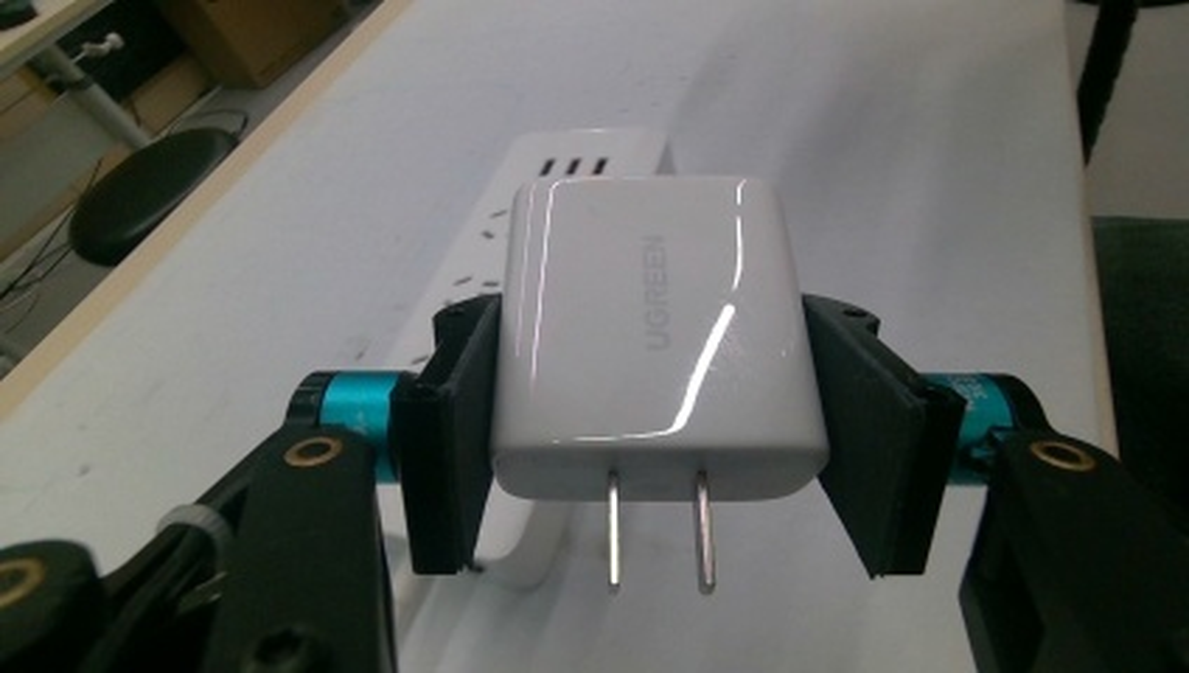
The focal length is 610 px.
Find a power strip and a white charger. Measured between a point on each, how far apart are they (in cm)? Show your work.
Power strip: pixel (618, 152), depth ≈ 29.6 cm
White charger: pixel (657, 405), depth ≈ 8.3 cm
Difference in the image plane ≈ 9.9 cm
Depth difference = 29.6 − 8.3 = 21.3 cm
Distance = √(difference in the image plane² + depth difference²) = √(9.9² + 21.3²) = 23.5 cm
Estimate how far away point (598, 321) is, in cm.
8.8
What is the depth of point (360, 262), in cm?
34.6
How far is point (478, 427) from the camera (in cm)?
8.3
